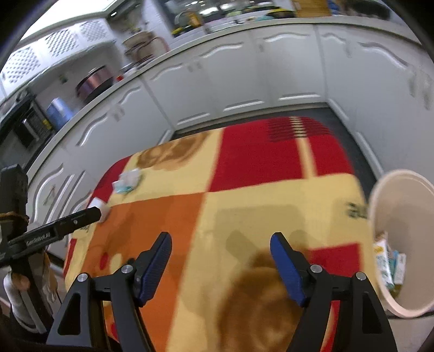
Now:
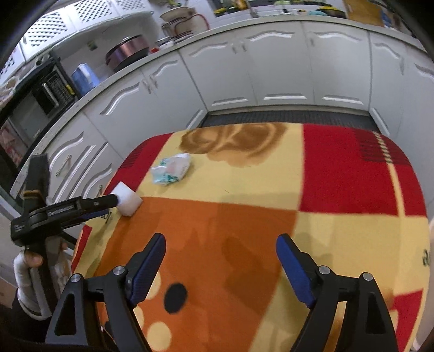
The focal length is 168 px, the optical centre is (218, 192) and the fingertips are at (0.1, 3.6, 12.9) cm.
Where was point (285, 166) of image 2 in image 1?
[202, 163]
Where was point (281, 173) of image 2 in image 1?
[198, 168]
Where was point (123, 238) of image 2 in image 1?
[100, 242]
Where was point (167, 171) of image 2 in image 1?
[124, 183]
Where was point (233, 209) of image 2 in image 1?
[165, 200]
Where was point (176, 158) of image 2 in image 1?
[129, 173]
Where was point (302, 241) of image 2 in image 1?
[209, 212]
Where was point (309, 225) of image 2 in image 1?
[214, 200]
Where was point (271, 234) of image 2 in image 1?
[186, 211]
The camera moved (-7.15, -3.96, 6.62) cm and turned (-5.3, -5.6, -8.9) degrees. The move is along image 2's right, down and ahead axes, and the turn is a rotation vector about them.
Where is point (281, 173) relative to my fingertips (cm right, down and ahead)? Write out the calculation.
Same point in image 1: (198, 168)
Lens distortion: small
Corrected for the turn = (198, 168) rotated by (5.3, 5.6, 8.9) degrees = (219, 151)
Shift in x = 219 - 281 = -62 px
Pixels from centre = 219 - 218 = 1 px
Depth = (focal length * move right - pixels from centre * move ahead) / shift = (168 * (-7.15) - 1 * 6.62) / (-62) = (-1201.2 - 6.62) / (-62) = -1207.82 / (-62) = 19.5 cm
Right of the camera ≈ 7.8 cm
Down from the camera ≈ -2.3 cm
Offset = (right, down, depth) - fingertips = (7.8, -2.3, 19.5) - (0.1, 3.6, 12.9) = (7.7, -5.9, 6.6) cm
Between the fingers? no
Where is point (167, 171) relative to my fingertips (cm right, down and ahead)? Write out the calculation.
Same point in image 1: (124, 183)
Lens distortion: too large to triangulate
Estimated depth ≈ 22.7 cm
Right of the camera ≈ -7.1 cm
Down from the camera ≈ -3.0 cm
Offset = (right, down, depth) - fingertips = (-7.1, -3.0, 22.7) - (0.1, 3.6, 12.9) = (-7.2, -6.6, 9.8) cm
Between the fingers? no
